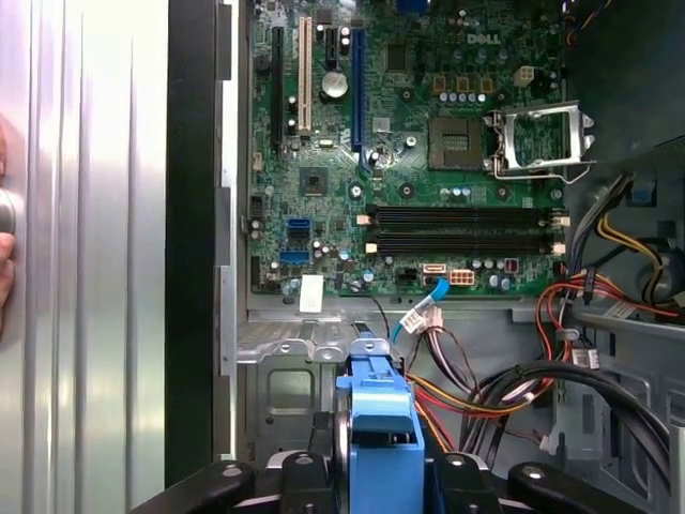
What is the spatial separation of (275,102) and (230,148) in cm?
16.3

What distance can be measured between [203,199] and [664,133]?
0.845 feet

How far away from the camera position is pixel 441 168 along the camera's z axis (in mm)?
324

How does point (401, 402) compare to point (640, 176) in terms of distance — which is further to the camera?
point (640, 176)

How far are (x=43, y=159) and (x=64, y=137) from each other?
0.078ft

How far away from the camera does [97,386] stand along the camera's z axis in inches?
13.07

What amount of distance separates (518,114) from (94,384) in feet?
1.291

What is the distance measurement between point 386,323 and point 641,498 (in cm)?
18.6

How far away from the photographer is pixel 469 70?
1.075 ft

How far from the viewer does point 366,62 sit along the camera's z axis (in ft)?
1.070

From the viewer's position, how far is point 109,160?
1.096 feet

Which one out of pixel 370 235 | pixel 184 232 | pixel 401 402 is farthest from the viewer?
pixel 370 235

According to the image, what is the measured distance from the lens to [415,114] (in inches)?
12.85

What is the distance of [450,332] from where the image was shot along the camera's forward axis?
33.3 cm

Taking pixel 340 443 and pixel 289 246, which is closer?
pixel 340 443

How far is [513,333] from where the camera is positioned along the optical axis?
1.107 feet

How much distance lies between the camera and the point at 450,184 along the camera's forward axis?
0.327 metres

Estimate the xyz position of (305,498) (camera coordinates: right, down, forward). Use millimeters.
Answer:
(-8, 52, 92)

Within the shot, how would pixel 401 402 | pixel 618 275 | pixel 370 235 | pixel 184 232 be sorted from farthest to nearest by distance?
pixel 618 275 > pixel 370 235 > pixel 184 232 > pixel 401 402

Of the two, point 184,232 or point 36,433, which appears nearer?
point 184,232

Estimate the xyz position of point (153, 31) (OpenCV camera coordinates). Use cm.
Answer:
(-15.2, -18.5, 33.6)

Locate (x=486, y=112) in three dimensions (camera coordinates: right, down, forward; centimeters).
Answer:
(11.2, -11.7, 32.8)

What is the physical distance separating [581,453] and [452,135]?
24.5 cm
